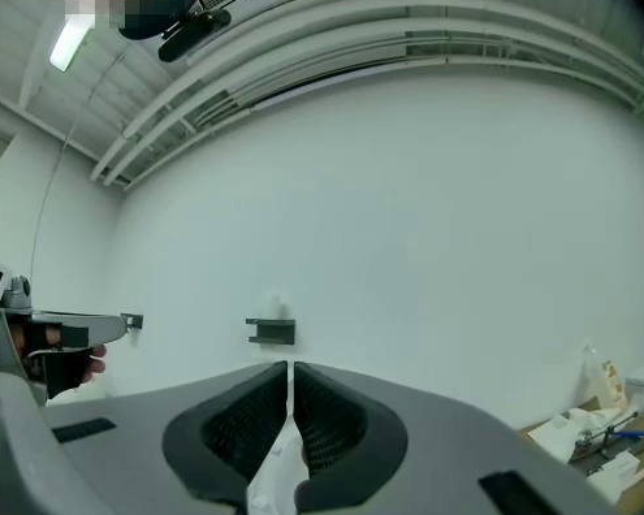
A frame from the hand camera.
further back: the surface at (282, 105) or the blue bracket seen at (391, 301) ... blue bracket not found
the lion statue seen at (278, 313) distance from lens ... no lion statue in view
can see the white wall ... true
